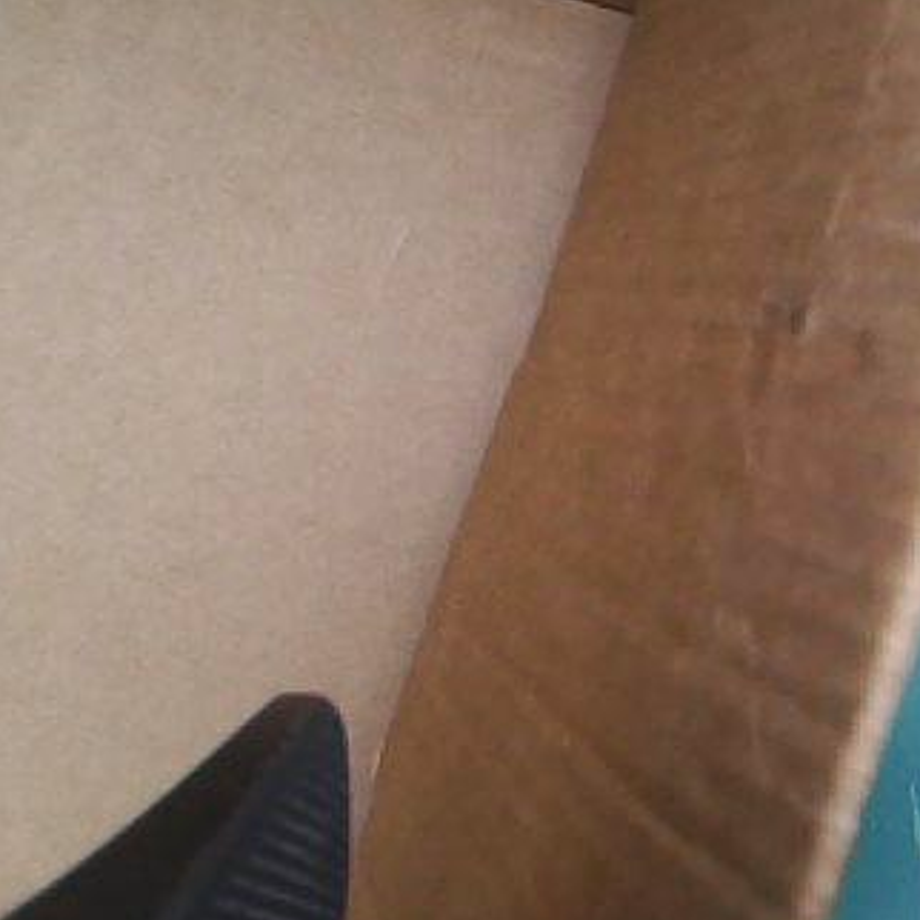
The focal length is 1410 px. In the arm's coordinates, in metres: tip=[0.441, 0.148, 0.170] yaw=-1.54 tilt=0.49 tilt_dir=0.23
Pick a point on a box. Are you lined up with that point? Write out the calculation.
Box: pixel (201, 352)
Spot straight below the gripper: (689, 717)
Offset right in the image ≈ -0.076 m
Offset up in the image ≈ 0.053 m
Image right, in the arm's axes = (cos(yaw), sin(yaw)) = (cos(-1.54), sin(-1.54)) = (0.031, -1.000)
Image up, in the arm's axes = (-sin(yaw), cos(yaw)) = (1.000, 0.031)
Move = offset right × image right + offset up × image up = -0.076 × (0.031, -1.000) + 0.053 × (1.000, 0.031) = (0.051, 0.078) m
New position = tip + move = (0.441, 0.148) + (0.051, 0.078) = (0.492, 0.226) m
Distance to move = √(0.051² + 0.078²) = 0.093 m
Lined up (within 0.02 m)? 0.093 ≥ 0.02, so no
